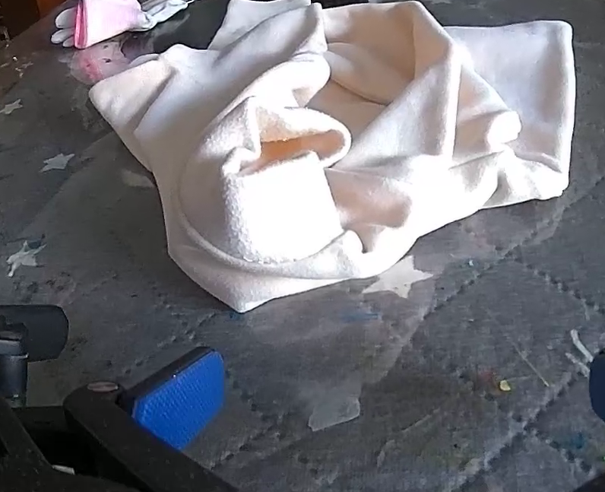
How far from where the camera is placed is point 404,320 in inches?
7.03

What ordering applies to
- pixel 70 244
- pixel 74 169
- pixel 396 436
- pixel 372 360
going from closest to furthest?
pixel 396 436 → pixel 372 360 → pixel 70 244 → pixel 74 169

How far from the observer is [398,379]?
0.162 metres

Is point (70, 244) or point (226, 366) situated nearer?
point (226, 366)

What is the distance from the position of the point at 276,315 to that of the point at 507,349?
77mm

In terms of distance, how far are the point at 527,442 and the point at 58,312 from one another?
0.542 feet

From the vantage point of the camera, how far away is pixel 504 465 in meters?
0.134

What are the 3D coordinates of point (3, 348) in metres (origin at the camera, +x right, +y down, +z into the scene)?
(-0.104, 0.036, 0.173)

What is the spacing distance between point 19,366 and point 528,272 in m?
0.182

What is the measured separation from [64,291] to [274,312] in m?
0.093

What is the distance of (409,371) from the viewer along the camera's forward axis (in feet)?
0.538

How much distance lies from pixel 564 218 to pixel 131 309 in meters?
0.169

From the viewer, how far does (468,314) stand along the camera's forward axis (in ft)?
0.577

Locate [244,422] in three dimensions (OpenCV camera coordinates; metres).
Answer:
(-0.018, 0.051, 0.160)

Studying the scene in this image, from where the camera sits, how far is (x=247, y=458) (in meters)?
0.151

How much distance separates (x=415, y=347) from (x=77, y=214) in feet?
0.575

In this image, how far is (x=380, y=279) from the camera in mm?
193

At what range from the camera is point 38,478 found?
0.063 metres

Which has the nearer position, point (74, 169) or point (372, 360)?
point (372, 360)

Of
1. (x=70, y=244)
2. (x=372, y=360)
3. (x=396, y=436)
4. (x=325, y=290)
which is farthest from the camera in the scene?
(x=70, y=244)

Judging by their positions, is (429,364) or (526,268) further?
(526,268)

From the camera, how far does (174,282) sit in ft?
0.695

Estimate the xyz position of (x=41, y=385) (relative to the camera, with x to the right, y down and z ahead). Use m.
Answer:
(-0.094, 0.049, 0.182)
